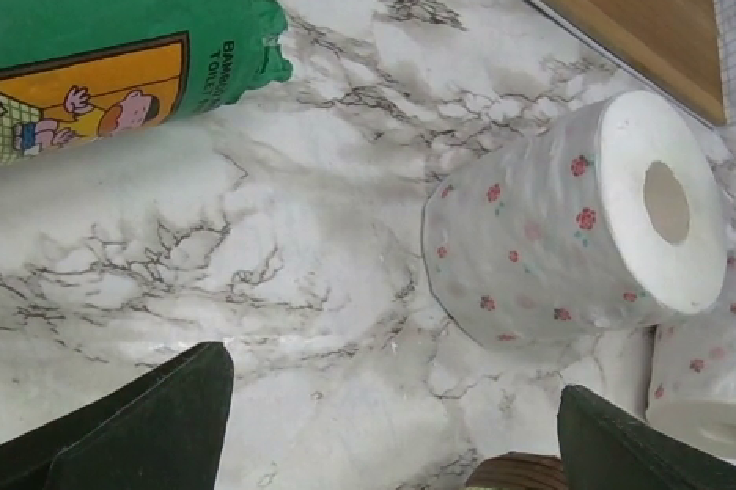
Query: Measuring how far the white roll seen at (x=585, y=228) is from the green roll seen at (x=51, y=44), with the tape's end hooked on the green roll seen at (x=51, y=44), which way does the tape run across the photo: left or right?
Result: right
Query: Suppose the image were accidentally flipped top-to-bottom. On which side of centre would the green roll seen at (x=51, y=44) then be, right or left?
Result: left
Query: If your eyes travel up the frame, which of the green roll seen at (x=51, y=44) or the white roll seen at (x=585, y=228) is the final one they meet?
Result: the green roll
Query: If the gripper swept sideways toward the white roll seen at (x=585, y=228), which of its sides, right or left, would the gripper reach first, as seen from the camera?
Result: left
